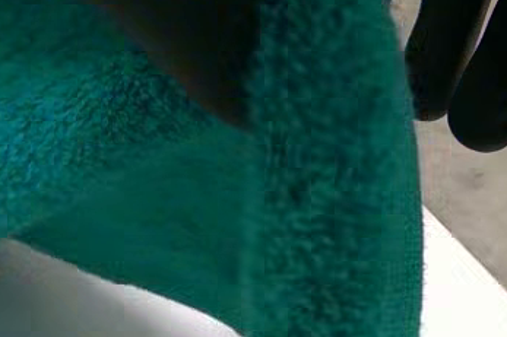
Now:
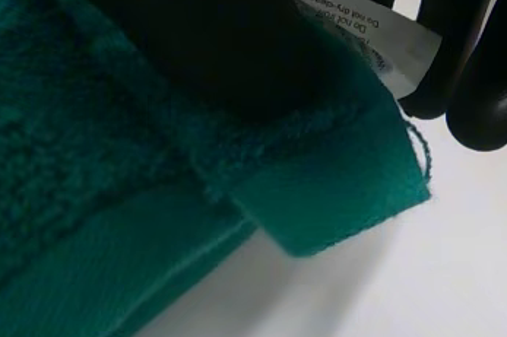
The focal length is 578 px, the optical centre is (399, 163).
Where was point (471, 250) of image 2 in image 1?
out of view
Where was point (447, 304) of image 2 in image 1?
out of view
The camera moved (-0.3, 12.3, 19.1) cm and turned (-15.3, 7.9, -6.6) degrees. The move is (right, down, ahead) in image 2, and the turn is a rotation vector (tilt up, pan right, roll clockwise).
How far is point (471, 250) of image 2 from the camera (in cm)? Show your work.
In image 1: out of view, so can't triangulate
Depth: about 34.0 cm
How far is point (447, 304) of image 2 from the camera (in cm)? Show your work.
In image 1: out of view, so can't triangulate
Depth: about 29.2 cm
